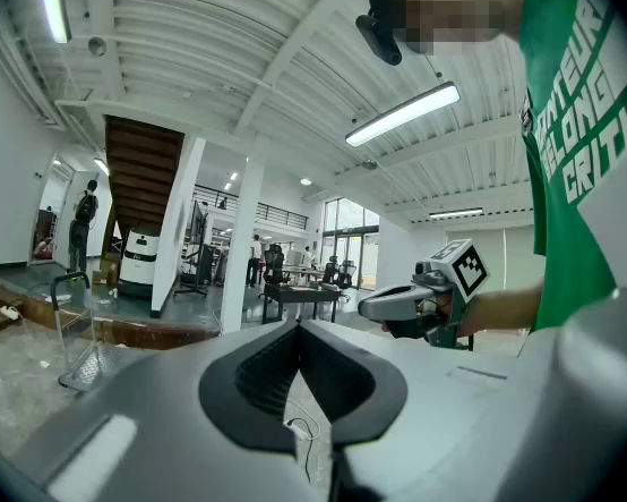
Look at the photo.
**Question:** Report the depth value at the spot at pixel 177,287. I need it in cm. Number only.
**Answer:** 289.1

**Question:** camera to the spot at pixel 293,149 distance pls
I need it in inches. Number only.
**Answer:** 91.7

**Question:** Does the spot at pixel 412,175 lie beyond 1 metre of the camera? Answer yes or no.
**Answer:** yes

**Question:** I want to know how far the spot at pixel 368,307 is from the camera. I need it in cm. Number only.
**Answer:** 23.3

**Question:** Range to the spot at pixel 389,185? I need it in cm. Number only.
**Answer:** 315.0

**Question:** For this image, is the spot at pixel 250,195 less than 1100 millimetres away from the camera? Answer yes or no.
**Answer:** no

